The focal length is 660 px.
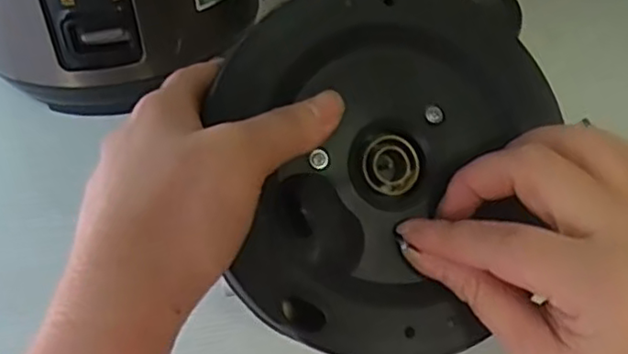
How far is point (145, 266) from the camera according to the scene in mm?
193

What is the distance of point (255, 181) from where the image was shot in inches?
8.34

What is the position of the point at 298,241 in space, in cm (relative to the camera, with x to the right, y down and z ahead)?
(-0.6, 2.4, 24.5)

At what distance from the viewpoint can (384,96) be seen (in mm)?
265

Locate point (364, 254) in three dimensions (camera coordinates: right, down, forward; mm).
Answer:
(19, 30, 253)

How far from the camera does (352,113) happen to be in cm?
26.2

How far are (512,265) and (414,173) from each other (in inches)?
2.55

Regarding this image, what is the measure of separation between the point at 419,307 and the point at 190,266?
0.324ft

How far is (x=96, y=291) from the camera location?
0.630 feet

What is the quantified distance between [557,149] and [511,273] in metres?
0.047

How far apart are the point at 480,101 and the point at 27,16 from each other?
41.4cm

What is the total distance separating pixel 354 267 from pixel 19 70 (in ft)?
1.371

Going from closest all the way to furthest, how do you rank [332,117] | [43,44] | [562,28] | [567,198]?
[567,198]
[332,117]
[43,44]
[562,28]

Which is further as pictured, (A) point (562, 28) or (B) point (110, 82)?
(A) point (562, 28)

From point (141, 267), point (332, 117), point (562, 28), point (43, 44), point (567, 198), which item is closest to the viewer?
point (141, 267)

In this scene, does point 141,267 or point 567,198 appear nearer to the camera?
point 141,267

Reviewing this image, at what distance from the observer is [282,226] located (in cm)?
24.3

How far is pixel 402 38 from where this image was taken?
0.263 meters

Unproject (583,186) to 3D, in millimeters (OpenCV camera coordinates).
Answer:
(91, 3, 221)

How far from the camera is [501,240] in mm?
221

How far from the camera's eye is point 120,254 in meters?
0.196

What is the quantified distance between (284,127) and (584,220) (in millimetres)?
105
